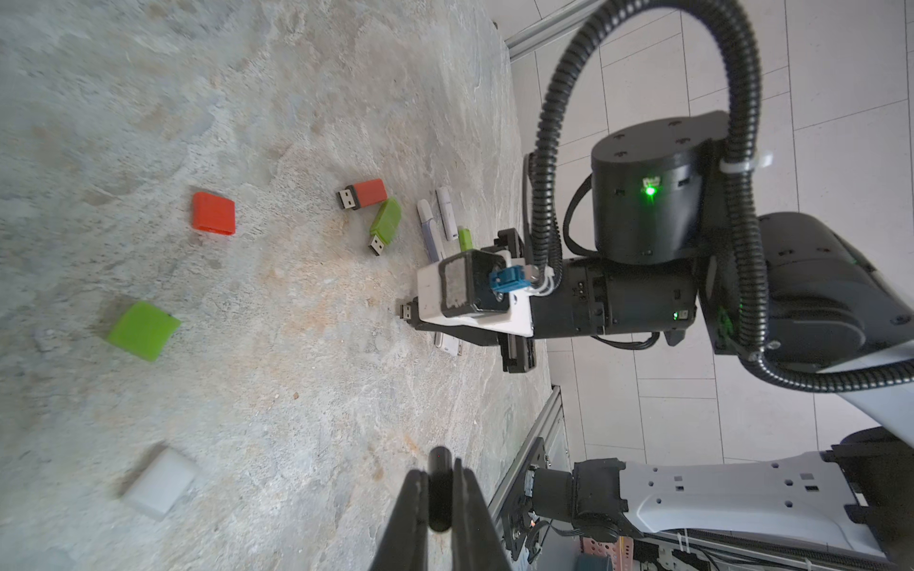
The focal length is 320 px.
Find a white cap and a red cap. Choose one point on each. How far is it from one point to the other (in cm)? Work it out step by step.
White cap: at (161, 482), depth ≈ 13.2 cm
Red cap: at (214, 212), depth ≈ 15.4 cm
Gap in the image plane ≈ 11.0 cm
Depth gap = 15.4 − 13.2 = 2.2 cm
Distance = √(gap in the image plane² + depth gap²) = √(11.0² + 2.2²) = 11.2 cm
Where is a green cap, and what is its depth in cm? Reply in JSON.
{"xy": [144, 330], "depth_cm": 12.7}
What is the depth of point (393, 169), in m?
0.29
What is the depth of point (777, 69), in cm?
52.3
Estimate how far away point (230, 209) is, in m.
0.16
